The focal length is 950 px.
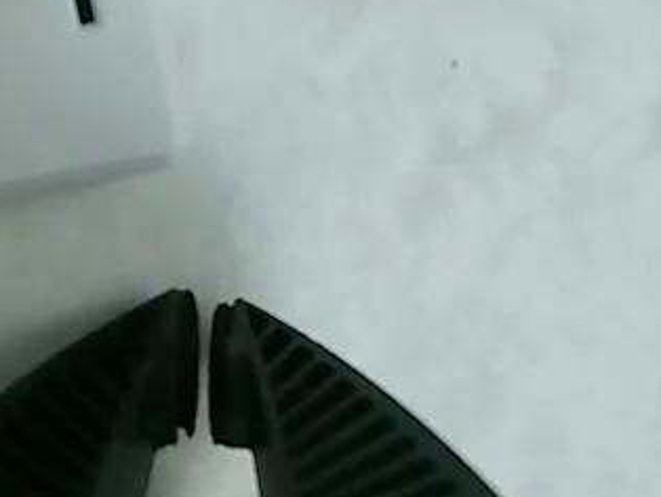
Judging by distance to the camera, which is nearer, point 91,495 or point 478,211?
point 91,495

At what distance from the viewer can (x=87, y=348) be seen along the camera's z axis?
11.3 centimetres

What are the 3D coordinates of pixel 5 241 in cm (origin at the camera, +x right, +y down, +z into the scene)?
(-4.1, -0.1, 11.8)

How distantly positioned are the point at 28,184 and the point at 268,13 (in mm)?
40

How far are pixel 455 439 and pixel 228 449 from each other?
0.03 m

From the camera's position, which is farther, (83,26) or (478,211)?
(478,211)

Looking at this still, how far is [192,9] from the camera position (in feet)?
0.40

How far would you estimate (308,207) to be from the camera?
12.9 centimetres

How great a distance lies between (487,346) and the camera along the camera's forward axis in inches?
5.40

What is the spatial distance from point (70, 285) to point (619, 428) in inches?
3.21

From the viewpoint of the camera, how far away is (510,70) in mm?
136

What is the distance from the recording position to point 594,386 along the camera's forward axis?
0.466 feet

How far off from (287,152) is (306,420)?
39 mm

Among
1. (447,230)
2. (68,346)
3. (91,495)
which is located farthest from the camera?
(447,230)

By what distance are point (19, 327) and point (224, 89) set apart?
0.04m

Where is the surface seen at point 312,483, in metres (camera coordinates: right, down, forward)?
(-0.002, 0.023, 0.096)

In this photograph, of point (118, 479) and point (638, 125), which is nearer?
point (118, 479)

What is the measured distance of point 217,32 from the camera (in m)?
0.12

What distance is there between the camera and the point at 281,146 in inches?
5.01

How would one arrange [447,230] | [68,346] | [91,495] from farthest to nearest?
[447,230], [68,346], [91,495]

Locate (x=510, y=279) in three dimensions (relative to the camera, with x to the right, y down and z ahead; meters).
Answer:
(0.025, 0.004, 0.138)

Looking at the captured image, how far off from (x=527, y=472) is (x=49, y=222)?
76mm

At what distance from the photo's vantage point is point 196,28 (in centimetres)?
12.3
